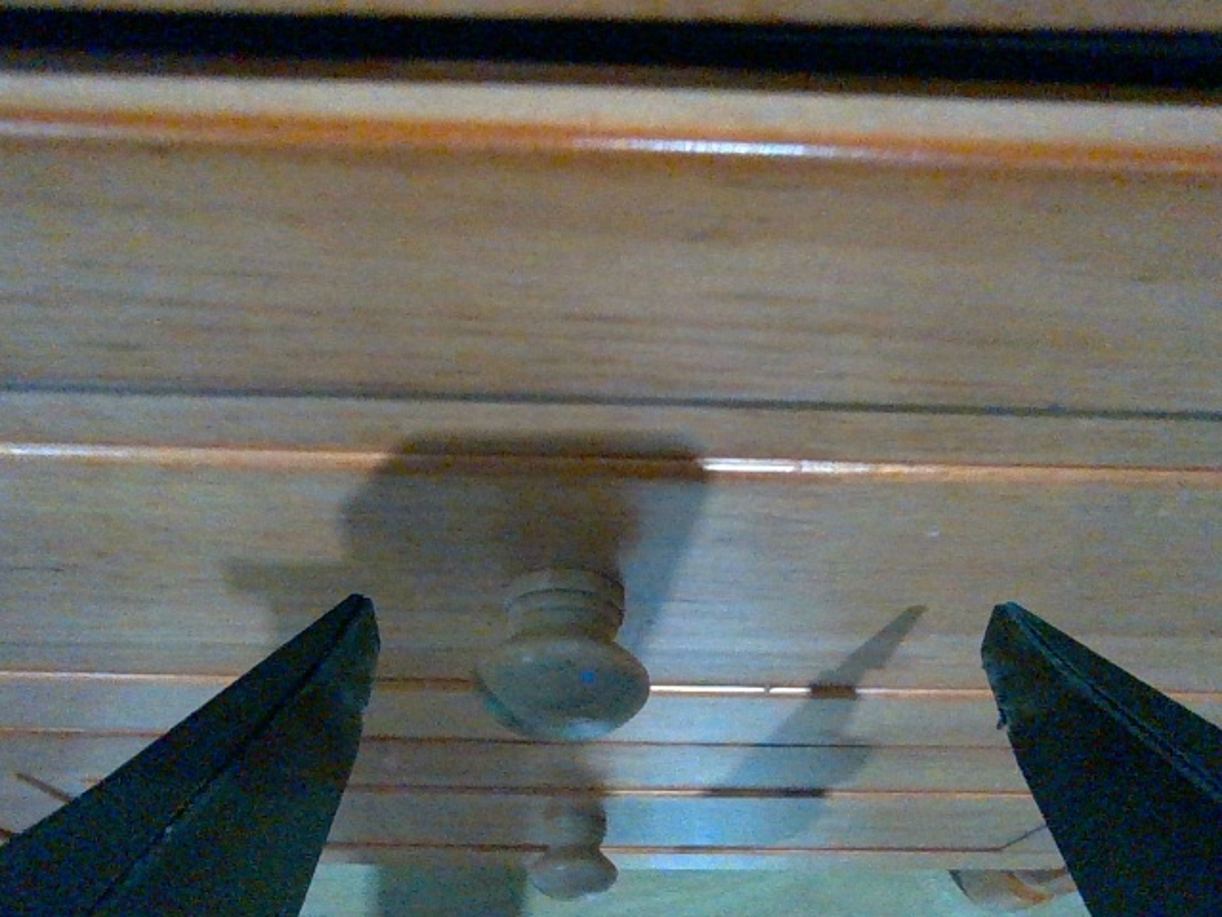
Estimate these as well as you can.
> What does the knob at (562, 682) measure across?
Somewhere near 1.8 cm.
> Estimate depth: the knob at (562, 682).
The knob at (562, 682) sits about 9.6 cm away.
